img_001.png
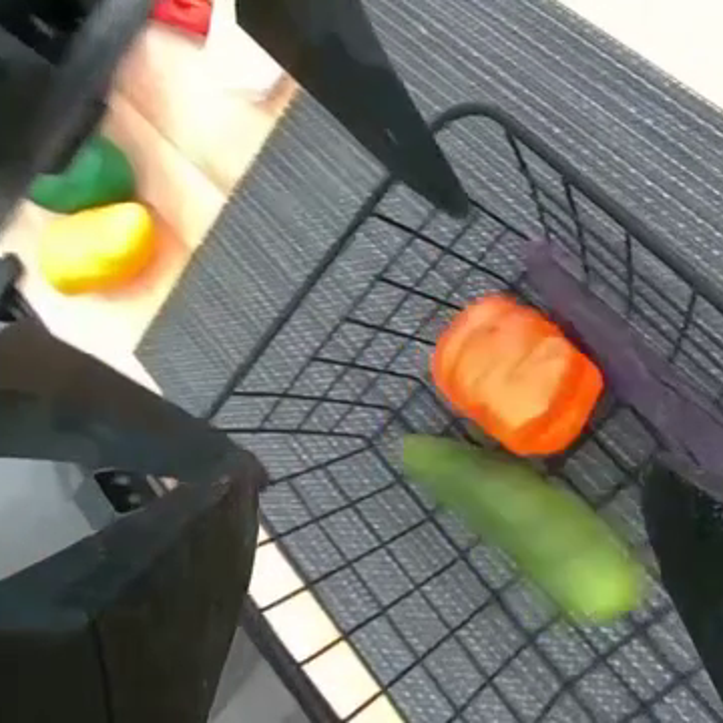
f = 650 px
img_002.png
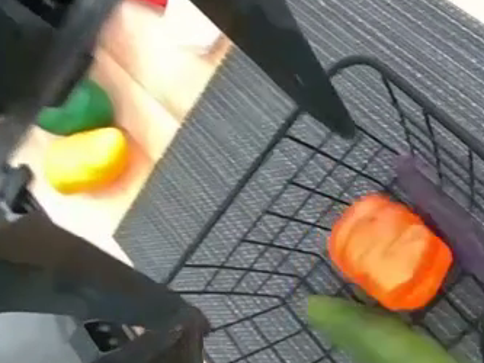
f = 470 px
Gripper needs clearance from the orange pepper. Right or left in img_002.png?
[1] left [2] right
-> 1
